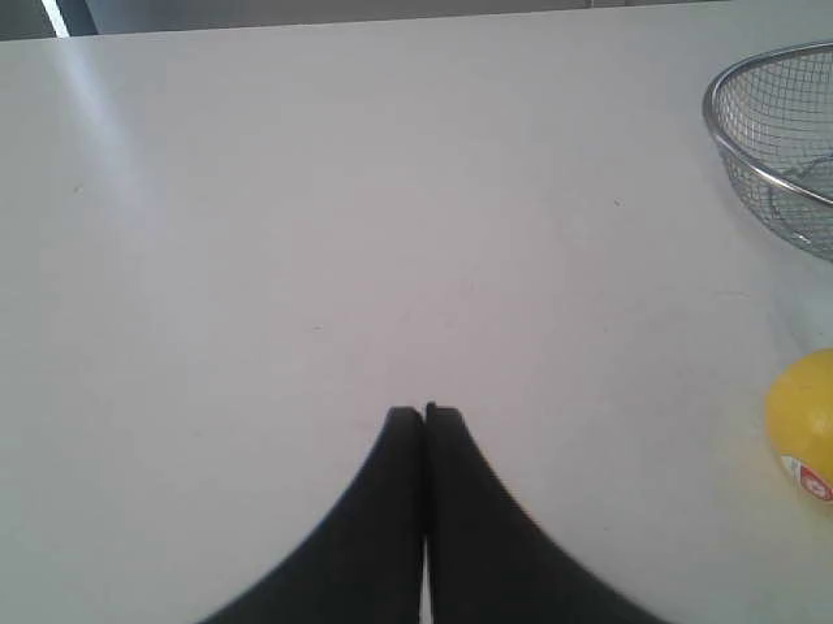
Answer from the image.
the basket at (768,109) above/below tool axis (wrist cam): up: 31 mm
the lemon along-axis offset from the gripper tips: 105 mm
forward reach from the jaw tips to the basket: 325 mm
